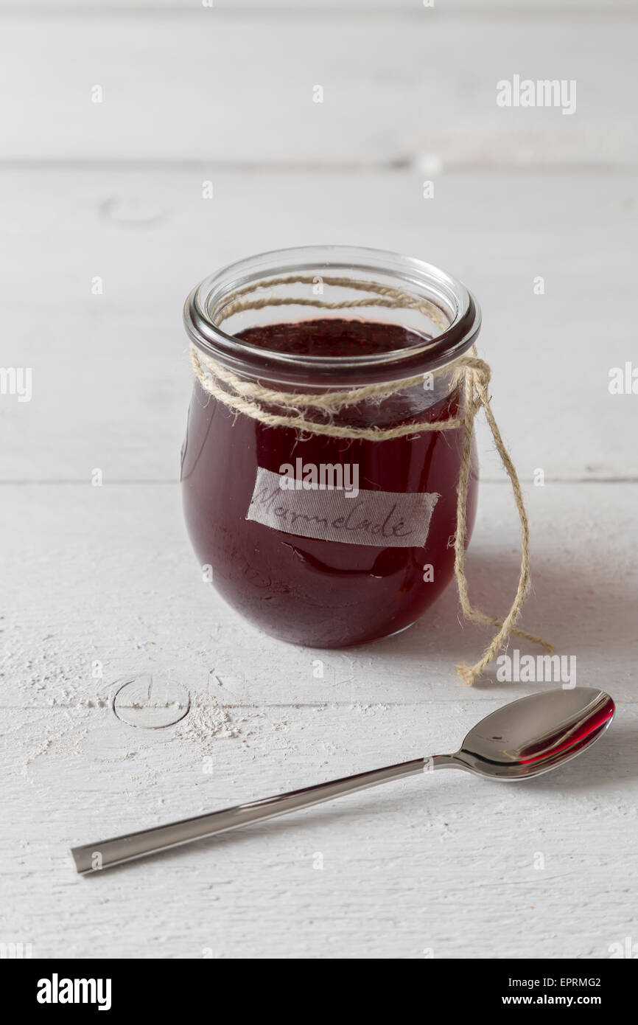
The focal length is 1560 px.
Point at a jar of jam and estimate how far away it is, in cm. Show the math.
Location: (328, 440)
Opposite edges: (323, 646), (332, 246)
Size in pixels = √((332 - 323)² + (646 - 246)²) = 400 px
Physical size ≈ 10.0 cm
Distance = focal length × physical size / size in pixels = 1560 × 10.0 / 400 = 39.0 cm
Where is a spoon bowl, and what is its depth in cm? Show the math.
Location: (535, 734)
Opposite edges: (456, 762), (611, 703)
Size in pixels = √((611 - 456)² + (762 - 703)²) = 166 px
Physical size ≈ 4.2 cm
Distance = focal length × physical size / size in pixels = 1560 × 4.2 / 166 = 39.5 cm
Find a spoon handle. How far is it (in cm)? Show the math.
Location: (230, 817)
Opposite edges: (76, 863), (436, 759)
Size in pixels = √((436 - 76)² + (863 - 759)²) = 375 px
Physical size ≈ 8.7 cm
Distance = focal length × physical size / size in pixels = 1560 × 8.7 / 375 = 36.2 cm
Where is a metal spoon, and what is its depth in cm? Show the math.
Location: (480, 752)
Opposite edges: (75, 859), (611, 711)
Size in pixels = √((611 - 75)² + (859 - 711)²) = 556 px
Physical size ≈ 13.8 cm
Distance = focal length × physical size / size in pixels = 1560 × 13.8 / 556 = 38.7 cm
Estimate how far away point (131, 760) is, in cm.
38.9
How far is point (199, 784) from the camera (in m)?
0.383
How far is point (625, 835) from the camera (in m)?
0.372
